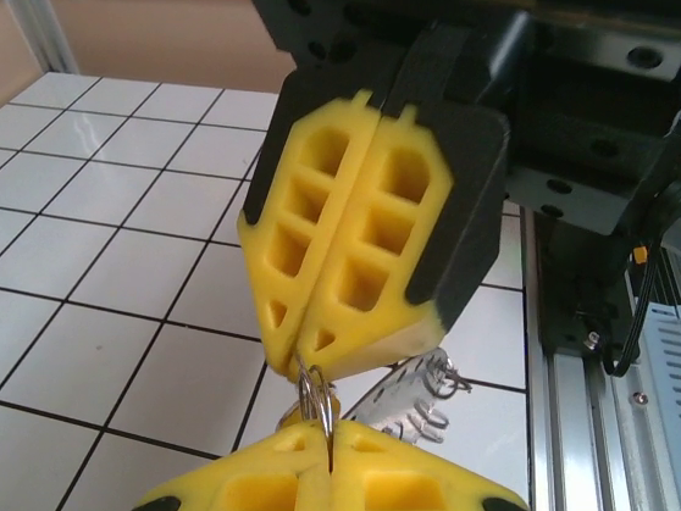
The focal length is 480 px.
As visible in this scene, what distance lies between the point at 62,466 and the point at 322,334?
316 millimetres

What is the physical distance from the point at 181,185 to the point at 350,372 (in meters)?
0.47

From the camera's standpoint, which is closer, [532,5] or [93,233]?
[532,5]

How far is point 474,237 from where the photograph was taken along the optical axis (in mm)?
101

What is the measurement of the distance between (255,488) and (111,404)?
336 millimetres

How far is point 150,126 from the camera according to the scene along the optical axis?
62.1 centimetres

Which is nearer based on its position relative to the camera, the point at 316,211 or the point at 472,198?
the point at 472,198

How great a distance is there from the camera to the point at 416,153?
0.325ft

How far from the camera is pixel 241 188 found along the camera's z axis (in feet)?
1.75

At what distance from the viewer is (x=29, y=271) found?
448 mm

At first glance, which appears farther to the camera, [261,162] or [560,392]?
[560,392]

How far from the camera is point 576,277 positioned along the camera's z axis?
1.352 ft

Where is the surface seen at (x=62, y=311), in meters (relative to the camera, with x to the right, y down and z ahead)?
(-0.247, 0.050, 0.416)

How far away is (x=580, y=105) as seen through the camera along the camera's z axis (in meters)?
0.11

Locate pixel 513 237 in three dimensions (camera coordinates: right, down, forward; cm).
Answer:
(16.8, -1.8, 47.6)

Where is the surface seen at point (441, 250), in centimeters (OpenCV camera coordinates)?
(2.0, -0.1, 9.6)

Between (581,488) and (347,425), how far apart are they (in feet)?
0.99

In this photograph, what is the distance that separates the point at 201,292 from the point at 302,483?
383mm

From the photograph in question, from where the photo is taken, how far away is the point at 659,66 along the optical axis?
0.321ft

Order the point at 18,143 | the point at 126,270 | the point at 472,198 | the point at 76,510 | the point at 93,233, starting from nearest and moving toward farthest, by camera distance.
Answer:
the point at 472,198
the point at 76,510
the point at 126,270
the point at 93,233
the point at 18,143

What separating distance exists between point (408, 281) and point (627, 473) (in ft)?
1.05

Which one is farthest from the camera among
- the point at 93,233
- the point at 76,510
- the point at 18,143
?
the point at 18,143

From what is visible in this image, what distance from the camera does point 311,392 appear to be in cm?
9.9
